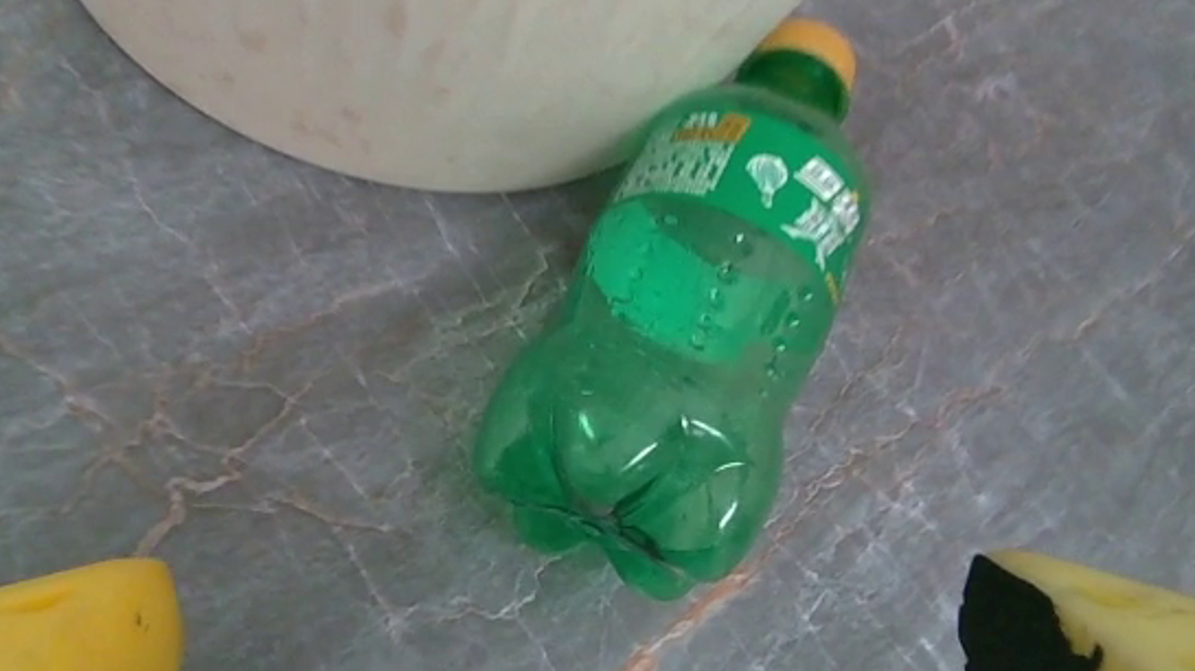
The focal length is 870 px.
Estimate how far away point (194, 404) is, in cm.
18.8
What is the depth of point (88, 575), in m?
0.086
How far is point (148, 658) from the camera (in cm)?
9.1
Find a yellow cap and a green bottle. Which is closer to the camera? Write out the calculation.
Yellow cap: at (821, 40), depth ≈ 23.9 cm
Green bottle: at (632, 422), depth ≈ 15.5 cm
Comparison: 15.5 < 23.9
Closer: green bottle
